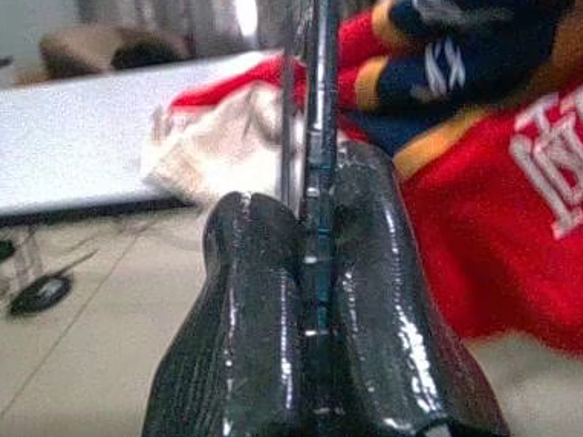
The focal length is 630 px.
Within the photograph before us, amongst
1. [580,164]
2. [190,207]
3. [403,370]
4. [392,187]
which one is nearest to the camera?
[403,370]

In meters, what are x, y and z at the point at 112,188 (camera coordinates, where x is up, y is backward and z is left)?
(0.026, -0.536, 0.156)

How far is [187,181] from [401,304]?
1.511ft

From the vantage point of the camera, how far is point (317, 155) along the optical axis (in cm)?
8.8

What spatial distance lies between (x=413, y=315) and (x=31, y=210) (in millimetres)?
531

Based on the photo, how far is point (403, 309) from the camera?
0.220 feet

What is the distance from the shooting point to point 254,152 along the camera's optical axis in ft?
1.716

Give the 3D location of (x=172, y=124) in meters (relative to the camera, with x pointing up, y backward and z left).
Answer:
(0.088, -0.577, 0.112)

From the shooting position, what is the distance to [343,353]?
6.5 centimetres

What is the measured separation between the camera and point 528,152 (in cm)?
33.3

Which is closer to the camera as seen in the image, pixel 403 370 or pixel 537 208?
pixel 403 370

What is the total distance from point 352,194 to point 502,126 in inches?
11.37

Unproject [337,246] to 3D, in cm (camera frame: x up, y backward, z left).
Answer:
(-0.3, -7.8, -0.6)

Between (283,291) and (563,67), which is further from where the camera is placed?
(563,67)

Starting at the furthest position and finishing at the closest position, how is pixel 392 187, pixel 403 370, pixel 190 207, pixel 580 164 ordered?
1. pixel 190 207
2. pixel 580 164
3. pixel 392 187
4. pixel 403 370

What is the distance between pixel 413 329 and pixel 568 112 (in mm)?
290

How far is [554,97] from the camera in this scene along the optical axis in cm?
33.4

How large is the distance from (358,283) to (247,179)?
17.24 inches

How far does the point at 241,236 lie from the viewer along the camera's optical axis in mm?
80

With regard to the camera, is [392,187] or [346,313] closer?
[346,313]

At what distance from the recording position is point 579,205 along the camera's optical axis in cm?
31.6

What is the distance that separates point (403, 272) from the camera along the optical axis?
0.072 m
